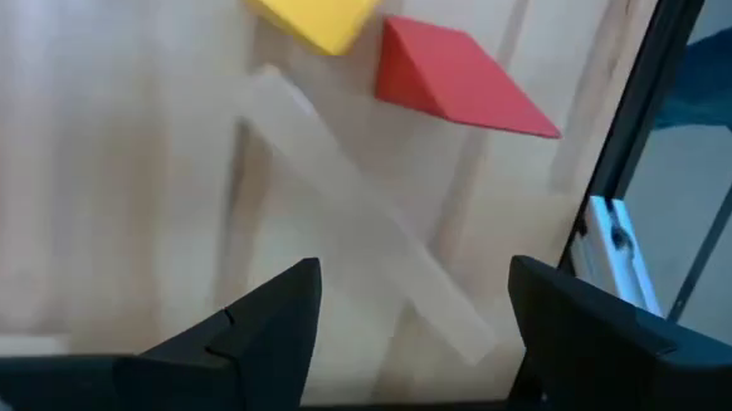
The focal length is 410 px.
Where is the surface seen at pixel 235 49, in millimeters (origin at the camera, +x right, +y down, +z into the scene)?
(-39, -46, 121)

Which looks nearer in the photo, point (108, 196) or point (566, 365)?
point (566, 365)

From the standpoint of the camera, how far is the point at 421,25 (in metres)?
0.13

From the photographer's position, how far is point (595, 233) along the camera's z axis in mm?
172

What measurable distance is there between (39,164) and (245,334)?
0.10 meters

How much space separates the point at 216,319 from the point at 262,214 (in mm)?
72

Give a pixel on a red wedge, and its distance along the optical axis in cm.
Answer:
(455, 76), 10.1 cm

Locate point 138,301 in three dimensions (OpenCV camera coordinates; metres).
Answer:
(-0.077, 0.033, 0.140)

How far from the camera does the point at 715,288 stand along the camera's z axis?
22.3 cm

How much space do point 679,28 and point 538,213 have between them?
0.09 metres

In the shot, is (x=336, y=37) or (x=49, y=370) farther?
(x=336, y=37)

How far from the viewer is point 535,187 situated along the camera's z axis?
166 millimetres

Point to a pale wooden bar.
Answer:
(362, 214)

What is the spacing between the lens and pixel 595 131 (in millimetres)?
165

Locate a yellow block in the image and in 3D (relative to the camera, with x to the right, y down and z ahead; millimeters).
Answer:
(313, 4), at (-12, -47, 95)

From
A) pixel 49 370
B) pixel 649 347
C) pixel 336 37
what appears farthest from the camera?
pixel 336 37

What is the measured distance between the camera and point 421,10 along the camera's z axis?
0.13m

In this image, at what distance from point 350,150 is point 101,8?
8.0 centimetres

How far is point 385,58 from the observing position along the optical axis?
0.13 m

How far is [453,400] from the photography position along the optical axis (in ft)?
0.65
